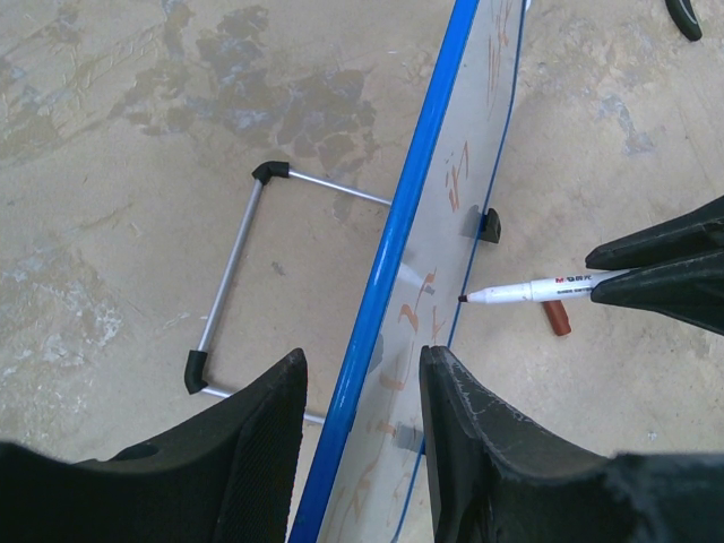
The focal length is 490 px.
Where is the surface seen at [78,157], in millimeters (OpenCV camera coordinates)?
(-181, -73, 323)

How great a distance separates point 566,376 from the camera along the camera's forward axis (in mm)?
333

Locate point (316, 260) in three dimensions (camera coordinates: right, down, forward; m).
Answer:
(-0.030, -0.007, 0.328)

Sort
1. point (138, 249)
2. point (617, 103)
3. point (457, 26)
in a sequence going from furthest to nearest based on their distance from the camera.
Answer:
1. point (617, 103)
2. point (138, 249)
3. point (457, 26)

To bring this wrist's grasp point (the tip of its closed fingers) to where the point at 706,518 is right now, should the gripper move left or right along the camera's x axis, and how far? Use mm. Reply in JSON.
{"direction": "right", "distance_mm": 19}

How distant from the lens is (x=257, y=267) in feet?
1.059

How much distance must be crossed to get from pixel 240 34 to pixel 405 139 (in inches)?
5.48

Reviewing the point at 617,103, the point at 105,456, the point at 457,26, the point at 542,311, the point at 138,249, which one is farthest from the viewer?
the point at 617,103

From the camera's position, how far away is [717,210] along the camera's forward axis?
0.169 metres

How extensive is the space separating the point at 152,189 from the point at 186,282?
65 millimetres

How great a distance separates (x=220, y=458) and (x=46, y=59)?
0.362 m

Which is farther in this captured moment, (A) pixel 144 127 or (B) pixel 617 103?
(B) pixel 617 103

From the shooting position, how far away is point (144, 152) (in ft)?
1.078

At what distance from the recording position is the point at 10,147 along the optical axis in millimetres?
319

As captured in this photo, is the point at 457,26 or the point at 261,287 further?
the point at 261,287

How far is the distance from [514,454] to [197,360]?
10.35 inches

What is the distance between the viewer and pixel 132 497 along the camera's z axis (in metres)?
0.048

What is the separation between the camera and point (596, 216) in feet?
1.182

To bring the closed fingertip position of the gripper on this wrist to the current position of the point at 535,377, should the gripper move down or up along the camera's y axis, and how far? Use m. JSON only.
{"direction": "down", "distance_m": 0.048}

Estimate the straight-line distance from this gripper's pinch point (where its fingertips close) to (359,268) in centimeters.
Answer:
18.5

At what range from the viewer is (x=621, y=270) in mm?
195

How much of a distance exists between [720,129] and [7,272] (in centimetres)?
53.9

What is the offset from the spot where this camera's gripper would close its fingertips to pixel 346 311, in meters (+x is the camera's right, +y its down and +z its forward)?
(-0.013, 0.001, 0.176)

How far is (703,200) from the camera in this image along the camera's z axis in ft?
1.232

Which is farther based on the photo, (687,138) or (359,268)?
(687,138)

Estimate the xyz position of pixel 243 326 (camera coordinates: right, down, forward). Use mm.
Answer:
(-75, 35, 315)

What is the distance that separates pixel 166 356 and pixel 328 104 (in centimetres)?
20.2
